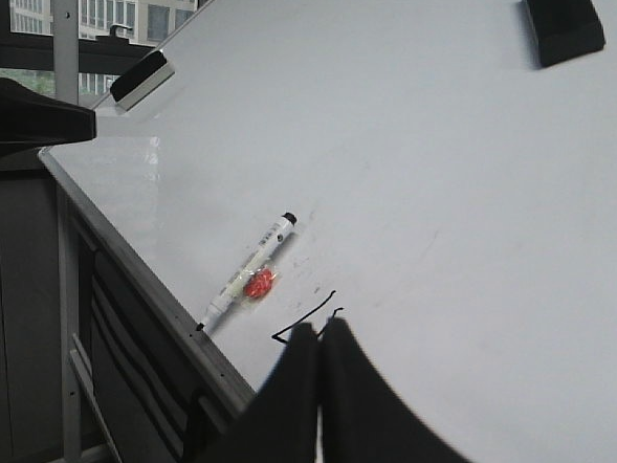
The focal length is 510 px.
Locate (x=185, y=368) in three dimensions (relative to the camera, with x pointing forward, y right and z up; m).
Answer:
(0.499, -0.117, -0.131)

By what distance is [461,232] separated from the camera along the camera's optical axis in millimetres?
390

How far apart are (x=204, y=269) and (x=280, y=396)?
1.440ft

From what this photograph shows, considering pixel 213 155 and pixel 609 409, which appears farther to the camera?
pixel 213 155

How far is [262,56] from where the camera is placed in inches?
28.62

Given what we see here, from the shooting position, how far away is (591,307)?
312mm

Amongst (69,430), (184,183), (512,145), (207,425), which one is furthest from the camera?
(69,430)

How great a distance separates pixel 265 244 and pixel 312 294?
0.207ft

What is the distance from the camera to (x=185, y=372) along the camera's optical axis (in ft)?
1.64

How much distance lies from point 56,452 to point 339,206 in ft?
3.78

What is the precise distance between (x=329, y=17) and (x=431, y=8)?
0.528 feet

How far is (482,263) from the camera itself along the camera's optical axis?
1.198 feet

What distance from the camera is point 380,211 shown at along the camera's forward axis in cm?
44.4

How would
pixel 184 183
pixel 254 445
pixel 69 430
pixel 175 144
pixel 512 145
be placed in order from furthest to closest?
1. pixel 69 430
2. pixel 175 144
3. pixel 184 183
4. pixel 512 145
5. pixel 254 445

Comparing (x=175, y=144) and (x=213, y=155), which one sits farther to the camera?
(x=175, y=144)

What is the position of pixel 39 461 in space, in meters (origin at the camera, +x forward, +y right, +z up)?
(1.251, -0.636, -0.543)

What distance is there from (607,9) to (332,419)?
509mm

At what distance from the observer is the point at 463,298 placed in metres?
0.36

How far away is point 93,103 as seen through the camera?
0.93 meters

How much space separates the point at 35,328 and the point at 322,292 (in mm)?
929

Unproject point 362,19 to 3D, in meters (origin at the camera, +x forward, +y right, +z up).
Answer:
(0.654, 0.070, 0.272)

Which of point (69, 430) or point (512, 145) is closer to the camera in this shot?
point (512, 145)

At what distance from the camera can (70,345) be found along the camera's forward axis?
1140 millimetres
